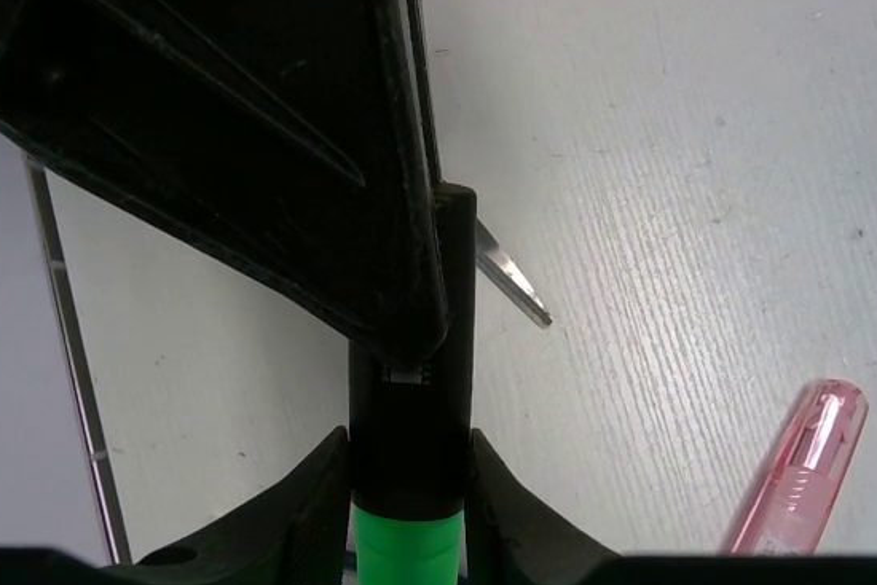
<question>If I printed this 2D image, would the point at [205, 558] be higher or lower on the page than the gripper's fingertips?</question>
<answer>lower</answer>
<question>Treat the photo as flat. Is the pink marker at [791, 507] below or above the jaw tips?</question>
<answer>below</answer>
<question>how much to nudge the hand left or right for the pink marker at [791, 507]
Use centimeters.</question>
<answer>right by 14 centimeters</answer>
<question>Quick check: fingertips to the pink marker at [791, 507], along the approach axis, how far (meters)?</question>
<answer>0.03 meters</answer>
